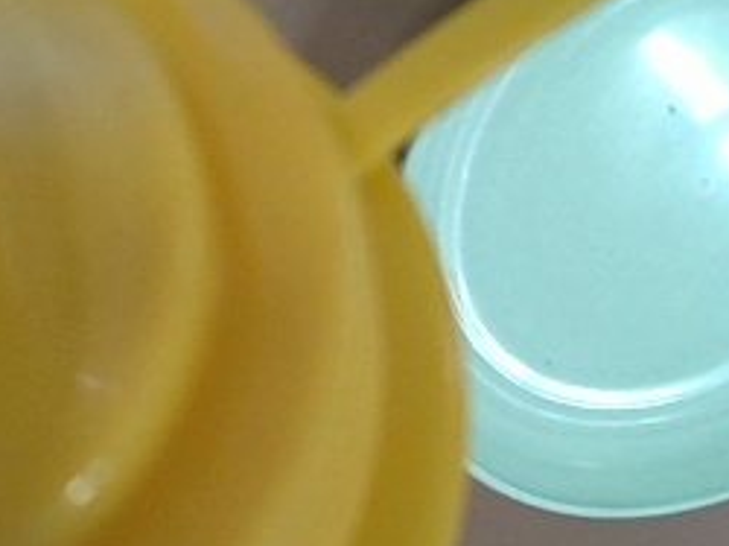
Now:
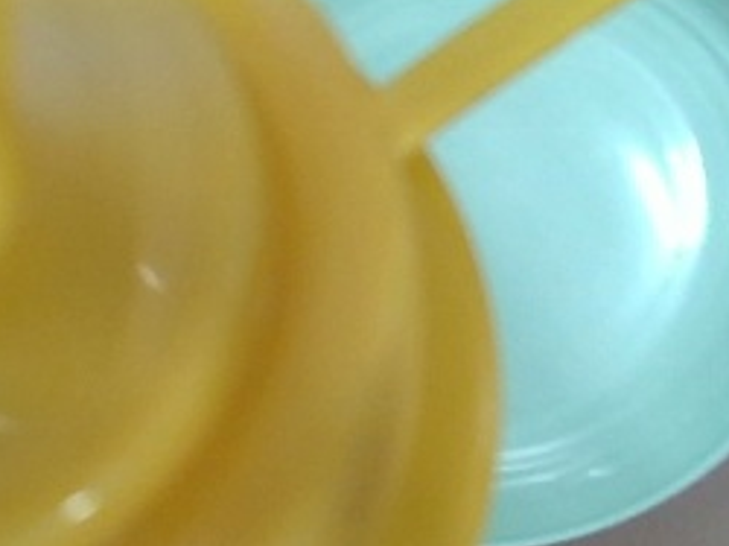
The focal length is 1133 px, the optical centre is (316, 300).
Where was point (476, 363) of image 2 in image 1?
moved
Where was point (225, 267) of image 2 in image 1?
moved
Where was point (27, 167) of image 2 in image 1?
moved
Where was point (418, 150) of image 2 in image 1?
moved
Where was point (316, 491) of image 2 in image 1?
moved
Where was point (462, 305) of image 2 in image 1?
moved
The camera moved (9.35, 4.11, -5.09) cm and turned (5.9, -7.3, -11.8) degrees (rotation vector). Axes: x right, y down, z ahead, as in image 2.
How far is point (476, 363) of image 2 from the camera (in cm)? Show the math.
In image 1: it moved, so can't triangulate
Estimated depth ≈ 9.5 cm
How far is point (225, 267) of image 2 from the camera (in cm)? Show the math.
In image 1: it moved, so can't triangulate
Estimated depth ≈ 7.8 cm
